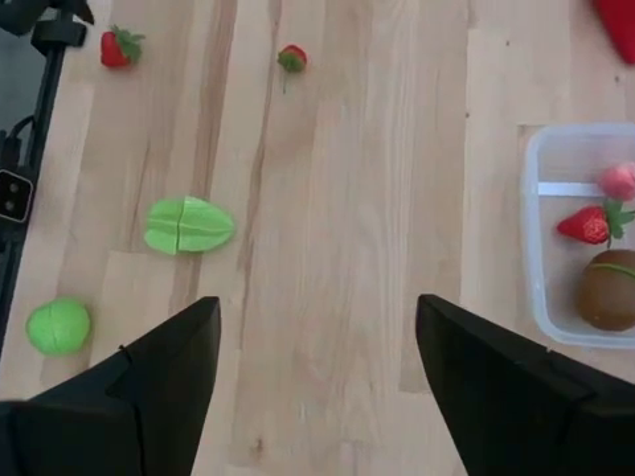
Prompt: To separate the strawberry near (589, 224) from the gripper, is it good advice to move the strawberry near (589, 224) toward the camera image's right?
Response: Yes.

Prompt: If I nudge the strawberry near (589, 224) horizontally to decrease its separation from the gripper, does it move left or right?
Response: Left.

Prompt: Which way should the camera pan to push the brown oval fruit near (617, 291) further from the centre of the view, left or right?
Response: Left.

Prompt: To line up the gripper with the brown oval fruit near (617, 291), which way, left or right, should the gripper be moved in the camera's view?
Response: Right.

